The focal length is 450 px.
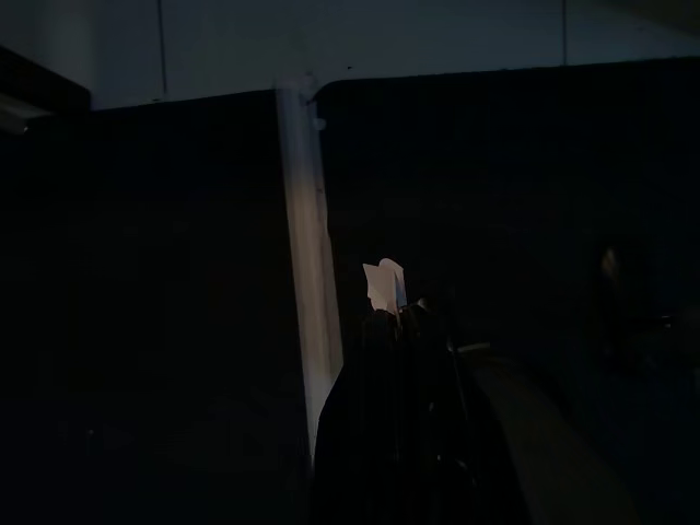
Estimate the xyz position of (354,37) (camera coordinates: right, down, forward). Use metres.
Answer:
(0.001, -0.321, 0.632)

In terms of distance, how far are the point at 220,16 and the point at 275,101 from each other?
0.154 metres

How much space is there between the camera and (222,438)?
688 mm

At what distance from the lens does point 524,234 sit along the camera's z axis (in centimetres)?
62.2

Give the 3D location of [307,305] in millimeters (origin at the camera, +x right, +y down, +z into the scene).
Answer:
(-69, 65, 661)

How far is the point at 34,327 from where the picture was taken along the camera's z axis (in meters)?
0.705

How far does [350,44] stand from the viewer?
633 millimetres

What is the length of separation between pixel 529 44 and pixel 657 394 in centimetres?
52.4

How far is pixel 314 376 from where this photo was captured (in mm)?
669

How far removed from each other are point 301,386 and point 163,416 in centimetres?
22.8

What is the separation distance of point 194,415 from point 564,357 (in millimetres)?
563

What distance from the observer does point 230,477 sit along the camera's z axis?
693 mm

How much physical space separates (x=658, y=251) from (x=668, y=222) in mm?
41

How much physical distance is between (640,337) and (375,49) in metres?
0.552

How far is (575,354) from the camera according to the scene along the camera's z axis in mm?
627

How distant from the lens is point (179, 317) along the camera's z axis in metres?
0.679

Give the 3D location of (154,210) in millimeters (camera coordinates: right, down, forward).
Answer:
(-304, -78, 673)

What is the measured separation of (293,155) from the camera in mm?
647
